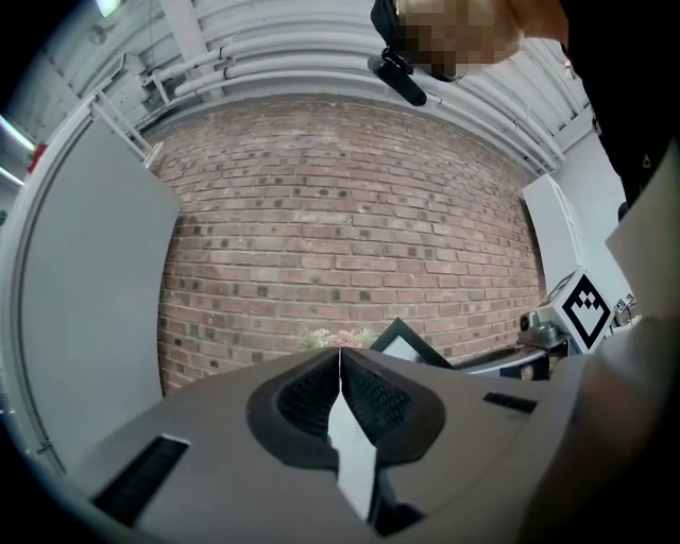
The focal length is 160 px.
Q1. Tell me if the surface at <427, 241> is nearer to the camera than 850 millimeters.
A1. yes

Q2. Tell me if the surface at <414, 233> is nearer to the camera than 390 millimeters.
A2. no

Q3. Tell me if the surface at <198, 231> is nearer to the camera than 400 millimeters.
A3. no

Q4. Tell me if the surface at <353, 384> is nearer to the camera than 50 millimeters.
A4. no

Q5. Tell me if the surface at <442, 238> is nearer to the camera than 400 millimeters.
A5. no

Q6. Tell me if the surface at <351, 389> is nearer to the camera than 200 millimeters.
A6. yes

